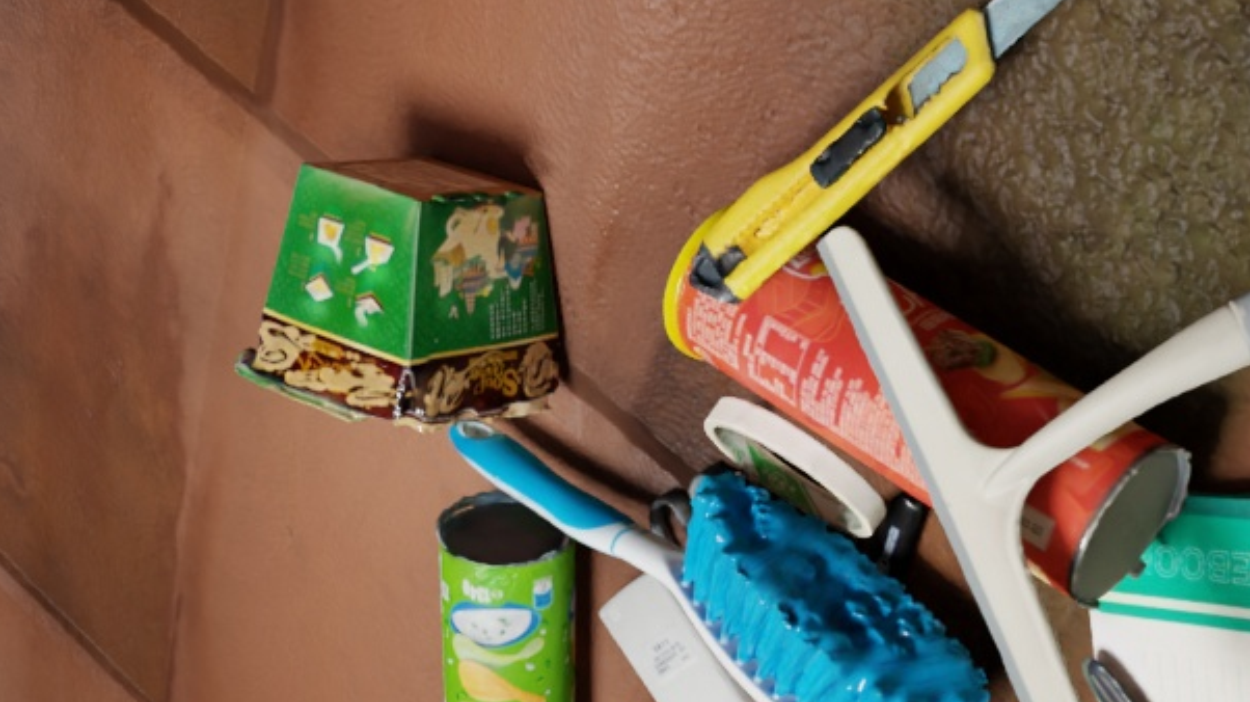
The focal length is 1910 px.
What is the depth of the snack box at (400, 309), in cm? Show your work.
Opposite edges: (236, 362), (564, 364)
True size across the view ≈ 15.3 cm
Apparent size = √((564 - 236)² + (364 - 362)²) = 328 px
Distance = focal length · true size / apparent size = 1910 · 15.3 / 328 = 89.1 cm
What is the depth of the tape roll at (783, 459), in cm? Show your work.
Opposite edges: (708, 412), (883, 521)
True size across the view ≈ 8.8 cm
Apparent size = √((883 - 708)² + (521 - 412)²) = 206 px
Distance = focal length · true size / apparent size = 1910 · 8.8 / 206 = 81.6 cm
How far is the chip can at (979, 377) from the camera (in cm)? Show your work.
Opposite edges: (678, 257), (1155, 536)
True size across the view ≈ 21.4 cm
Apparent size = √((1155 - 678)² + (536 - 257)²) = 553 px
Distance = focal length · true size / apparent size = 1910 · 21.4 / 553 = 73.9 cm
